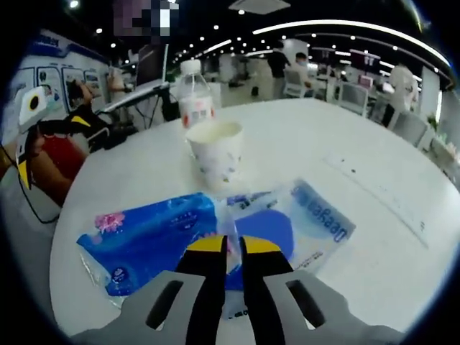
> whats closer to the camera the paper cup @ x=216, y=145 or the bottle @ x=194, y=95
the paper cup
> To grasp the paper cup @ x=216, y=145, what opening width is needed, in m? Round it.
roughly 0.06 m
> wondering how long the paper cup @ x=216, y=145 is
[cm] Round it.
roughly 9 cm
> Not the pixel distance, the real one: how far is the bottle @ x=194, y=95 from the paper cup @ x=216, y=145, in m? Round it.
roughly 0.11 m
